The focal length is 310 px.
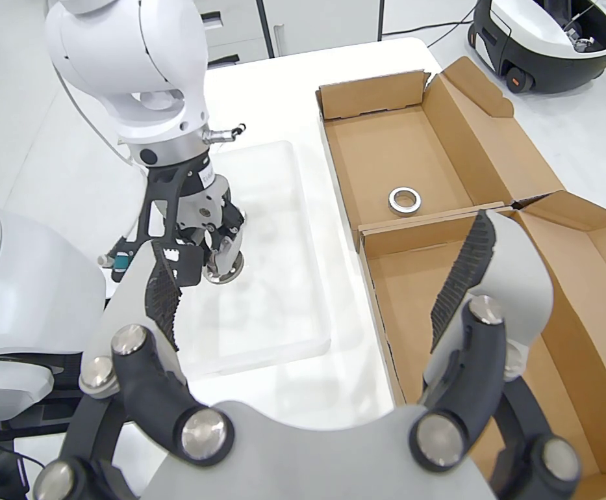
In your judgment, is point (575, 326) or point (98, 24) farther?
point (575, 326)

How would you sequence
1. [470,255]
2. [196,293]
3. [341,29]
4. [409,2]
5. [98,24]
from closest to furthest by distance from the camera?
[470,255]
[98,24]
[196,293]
[341,29]
[409,2]

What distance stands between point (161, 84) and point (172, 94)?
0.074ft

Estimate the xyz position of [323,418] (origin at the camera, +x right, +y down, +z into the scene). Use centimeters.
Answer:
(2.2, 19.6, 37.9)

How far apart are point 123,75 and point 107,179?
154.3 cm

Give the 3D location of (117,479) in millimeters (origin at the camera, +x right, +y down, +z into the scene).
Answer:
(-41, 50, 73)

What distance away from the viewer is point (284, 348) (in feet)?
1.369

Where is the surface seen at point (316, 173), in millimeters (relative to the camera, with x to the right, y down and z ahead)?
(18, -135, 546)

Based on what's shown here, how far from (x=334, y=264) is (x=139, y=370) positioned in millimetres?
396

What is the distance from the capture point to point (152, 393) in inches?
2.80

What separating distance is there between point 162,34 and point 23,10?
3.930m

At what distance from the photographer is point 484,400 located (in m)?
0.063

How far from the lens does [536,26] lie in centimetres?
124.2

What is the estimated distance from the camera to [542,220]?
0.412 m

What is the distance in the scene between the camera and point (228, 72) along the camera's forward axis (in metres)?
0.720

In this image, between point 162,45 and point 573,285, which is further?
point 573,285

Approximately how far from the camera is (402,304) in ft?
1.383

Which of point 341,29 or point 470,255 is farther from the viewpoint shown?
point 341,29

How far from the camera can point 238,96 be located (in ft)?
2.209

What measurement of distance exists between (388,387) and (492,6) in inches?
74.22

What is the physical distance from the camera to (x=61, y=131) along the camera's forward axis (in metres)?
1.735

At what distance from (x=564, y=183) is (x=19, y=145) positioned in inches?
108.39

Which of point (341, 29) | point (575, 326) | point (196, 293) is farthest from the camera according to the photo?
point (341, 29)
